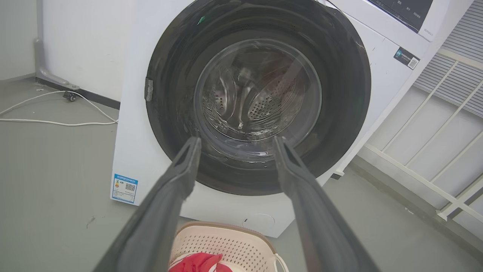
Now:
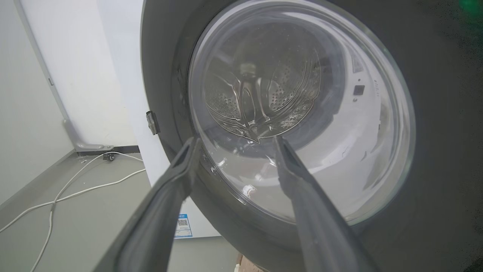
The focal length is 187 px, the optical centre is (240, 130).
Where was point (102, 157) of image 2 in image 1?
[62, 93]
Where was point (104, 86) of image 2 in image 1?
[96, 25]
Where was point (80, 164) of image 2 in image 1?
[35, 91]
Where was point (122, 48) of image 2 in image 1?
[148, 11]
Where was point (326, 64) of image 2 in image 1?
[308, 103]
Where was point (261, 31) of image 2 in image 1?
[271, 55]
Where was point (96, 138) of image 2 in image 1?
[63, 72]
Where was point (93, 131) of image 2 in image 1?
[63, 64]
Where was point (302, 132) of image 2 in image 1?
[268, 148]
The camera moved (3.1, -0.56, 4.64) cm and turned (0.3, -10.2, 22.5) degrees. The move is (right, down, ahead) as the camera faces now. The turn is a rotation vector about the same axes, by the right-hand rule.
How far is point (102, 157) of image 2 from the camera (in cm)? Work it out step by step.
Match in image 1: (62, 93)
Lens distortion: too large to triangulate
Depth by eye ≈ 106.0 cm
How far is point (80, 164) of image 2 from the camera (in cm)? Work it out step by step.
Match in image 1: (35, 91)
Lens distortion: too large to triangulate
Depth by eye ≈ 101.3 cm
